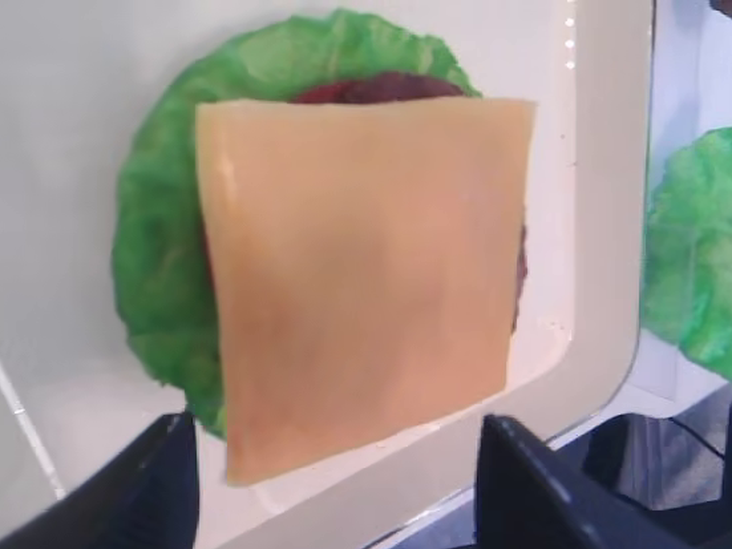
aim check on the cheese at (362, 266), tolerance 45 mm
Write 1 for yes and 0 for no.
1
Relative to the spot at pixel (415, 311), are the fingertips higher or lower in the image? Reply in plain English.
The fingertips are lower in the image.
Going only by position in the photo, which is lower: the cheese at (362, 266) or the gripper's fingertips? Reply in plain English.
In the photo, the gripper's fingertips appear lower than the cheese at (362, 266).
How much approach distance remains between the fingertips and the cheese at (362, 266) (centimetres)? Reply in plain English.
Counting only the direction the gripper points, the cheese at (362, 266) is ahead of the jaw tips by 4.1 cm.
